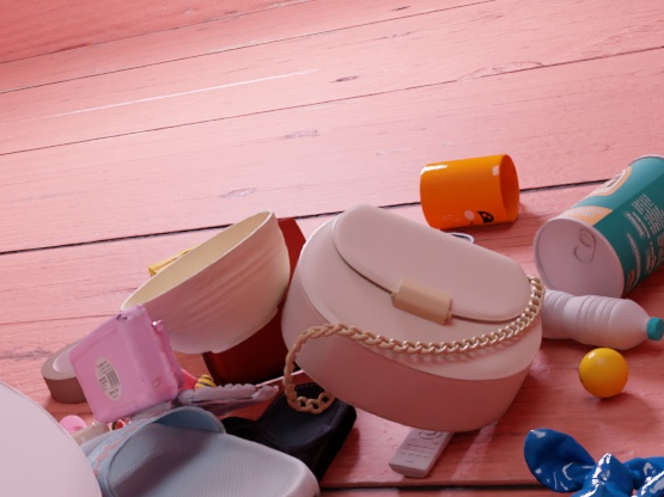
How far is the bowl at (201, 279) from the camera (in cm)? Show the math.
Endpoints: (122, 308), (273, 213)
Real span ~ 15.0 cm
Span in pixels = sqrt((273 - 122)**2 + (308 - 213)**2) = 178 px
Focal length ~ 1100 px
Depth = focal length * real span / span in pixels = 1100 * 15.0 / 178 = 92.7 cm
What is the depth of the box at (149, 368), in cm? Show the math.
Endpoints: (87, 402), (276, 384)
Real span ~ 15.2 cm
Span in pixels = sqrt((276 - 87)**2 + (402 - 384)**2) = 190 px
Depth = focal length * real span / span in pixels = 1100 * 15.2 / 190 = 88.0 cm
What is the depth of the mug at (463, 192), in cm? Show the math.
Endpoints: (419, 191), (519, 191)
Real span ~ 11.6 cm
Span in pixels = 519 - 419 = 100 px
Depth = focal length * real span / span in pixels = 1100 * 11.6 / 100 = 127.6 cm
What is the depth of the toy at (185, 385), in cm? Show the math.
Endpoints: (109, 424), (211, 378)
Real span ~ 10.6 cm
Span in pixels = sqrt((211 - 109)**2 + (424 - 378)**2) = 112 px
Depth = focal length * real span / span in pixels = 1100 * 10.6 / 112 = 104.1 cm
